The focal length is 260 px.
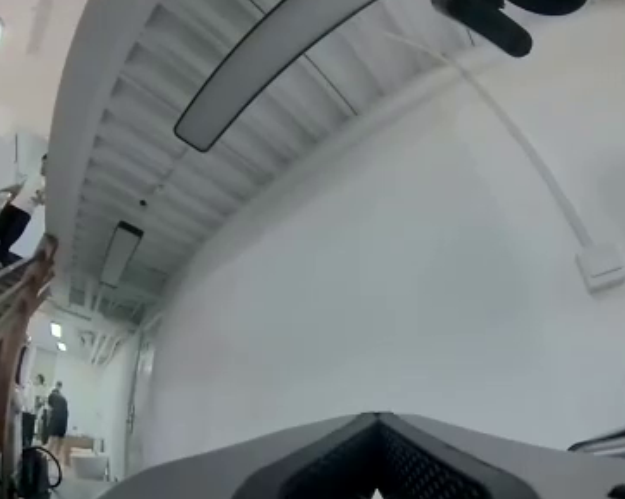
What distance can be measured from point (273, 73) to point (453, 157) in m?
0.724

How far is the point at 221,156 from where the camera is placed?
1.646 meters

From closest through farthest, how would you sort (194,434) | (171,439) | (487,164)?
1. (487,164)
2. (194,434)
3. (171,439)

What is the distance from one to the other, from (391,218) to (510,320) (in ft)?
1.622

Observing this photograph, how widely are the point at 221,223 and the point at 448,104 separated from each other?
179.3 centimetres

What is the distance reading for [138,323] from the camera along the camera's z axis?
10.810 ft

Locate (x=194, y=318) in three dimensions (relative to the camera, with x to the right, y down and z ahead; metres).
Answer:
(-0.825, 0.453, 1.753)

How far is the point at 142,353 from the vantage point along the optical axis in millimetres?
2661

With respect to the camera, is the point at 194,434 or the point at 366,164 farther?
the point at 194,434

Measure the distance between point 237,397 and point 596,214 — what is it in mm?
1388

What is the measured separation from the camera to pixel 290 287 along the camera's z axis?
106.9cm

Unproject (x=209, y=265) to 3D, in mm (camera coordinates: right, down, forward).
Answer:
(-751, 103, 1919)

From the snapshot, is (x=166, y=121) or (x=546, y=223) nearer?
(x=546, y=223)

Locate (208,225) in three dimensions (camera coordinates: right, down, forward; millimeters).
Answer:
(-861, -206, 2180)

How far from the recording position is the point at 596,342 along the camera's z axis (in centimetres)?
29.1

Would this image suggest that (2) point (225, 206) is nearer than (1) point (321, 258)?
No

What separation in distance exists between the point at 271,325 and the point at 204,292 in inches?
36.52

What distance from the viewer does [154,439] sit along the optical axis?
1653mm

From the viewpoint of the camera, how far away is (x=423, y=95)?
1024 millimetres

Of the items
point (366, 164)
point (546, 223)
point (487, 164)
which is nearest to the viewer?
point (546, 223)

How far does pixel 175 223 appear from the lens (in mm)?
2167

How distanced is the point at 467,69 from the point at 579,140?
0.661m

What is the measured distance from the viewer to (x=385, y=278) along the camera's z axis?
74.1 centimetres
